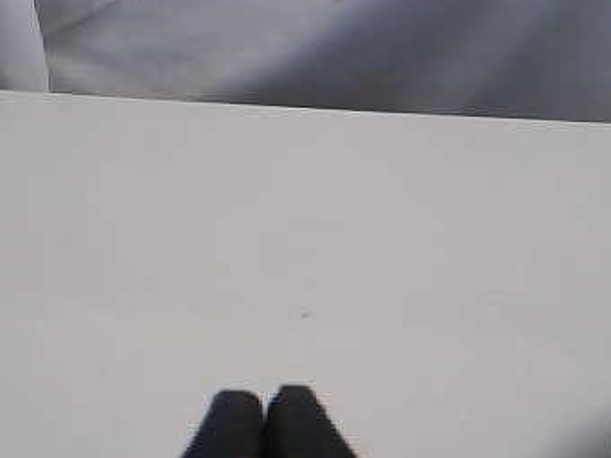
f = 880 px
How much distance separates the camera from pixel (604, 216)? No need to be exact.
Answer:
approximately 538mm
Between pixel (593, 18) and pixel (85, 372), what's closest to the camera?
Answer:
pixel (85, 372)
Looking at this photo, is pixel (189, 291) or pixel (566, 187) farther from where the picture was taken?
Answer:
pixel (566, 187)
